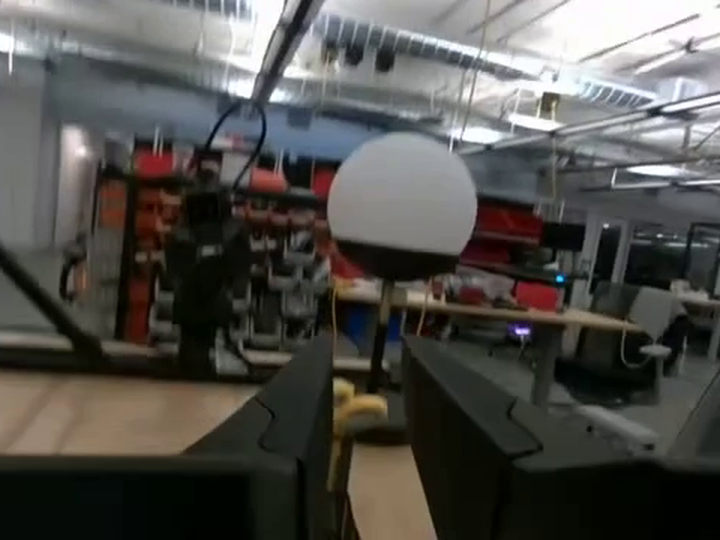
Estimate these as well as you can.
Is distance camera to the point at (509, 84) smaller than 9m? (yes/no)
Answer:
yes
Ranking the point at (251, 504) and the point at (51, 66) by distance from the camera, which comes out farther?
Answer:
the point at (51, 66)
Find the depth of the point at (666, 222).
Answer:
5.44m
